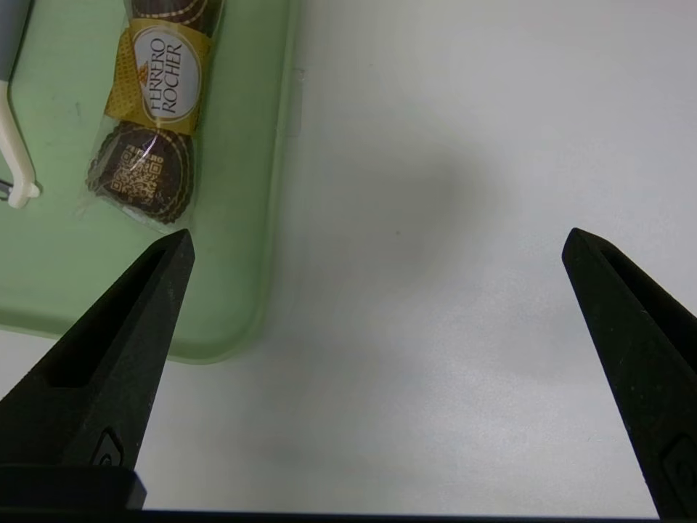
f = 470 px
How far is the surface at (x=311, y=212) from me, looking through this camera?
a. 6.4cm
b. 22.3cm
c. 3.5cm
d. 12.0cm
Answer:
b
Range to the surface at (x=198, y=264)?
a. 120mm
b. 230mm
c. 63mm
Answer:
b
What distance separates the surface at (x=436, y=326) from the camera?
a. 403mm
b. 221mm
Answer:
b
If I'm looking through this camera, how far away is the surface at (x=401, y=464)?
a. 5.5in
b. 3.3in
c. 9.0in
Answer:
c
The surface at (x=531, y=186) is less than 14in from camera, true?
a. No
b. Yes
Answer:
b
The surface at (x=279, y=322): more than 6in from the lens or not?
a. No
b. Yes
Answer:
b
